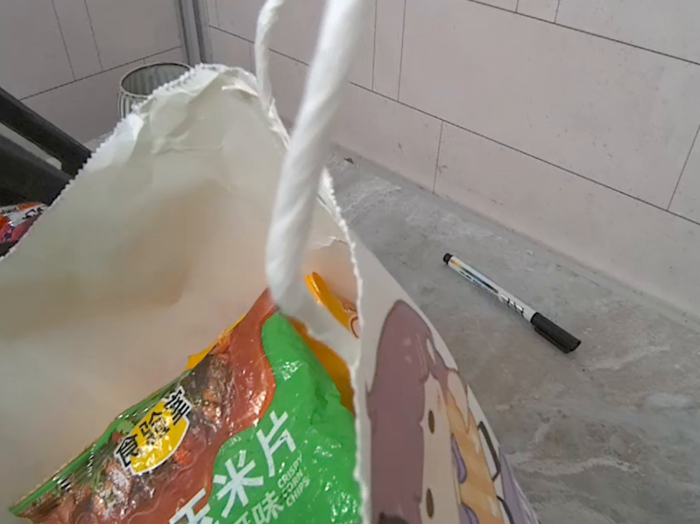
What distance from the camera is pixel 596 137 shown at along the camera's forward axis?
20.38 inches

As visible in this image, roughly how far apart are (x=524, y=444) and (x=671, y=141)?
0.264 m

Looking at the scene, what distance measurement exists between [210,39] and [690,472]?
2.438ft

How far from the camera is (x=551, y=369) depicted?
46.9cm

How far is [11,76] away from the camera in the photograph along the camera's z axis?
69.2cm

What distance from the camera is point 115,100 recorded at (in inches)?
31.30

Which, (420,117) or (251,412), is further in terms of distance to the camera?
(420,117)

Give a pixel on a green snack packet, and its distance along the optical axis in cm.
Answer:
(201, 520), 19.9 cm

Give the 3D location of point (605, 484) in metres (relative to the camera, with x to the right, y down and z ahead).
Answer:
(0.174, 0.140, 0.402)

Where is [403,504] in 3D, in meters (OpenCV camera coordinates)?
(0.009, 0.037, 0.099)

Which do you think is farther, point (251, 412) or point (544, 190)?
point (544, 190)

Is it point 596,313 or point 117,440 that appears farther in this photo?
point 596,313

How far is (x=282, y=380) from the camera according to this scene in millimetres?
199

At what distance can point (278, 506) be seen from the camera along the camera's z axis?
0.184 meters

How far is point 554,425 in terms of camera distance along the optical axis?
43.4cm

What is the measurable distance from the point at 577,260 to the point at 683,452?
8.16 inches

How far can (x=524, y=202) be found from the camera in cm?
60.1

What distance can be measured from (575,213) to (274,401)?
0.452 meters
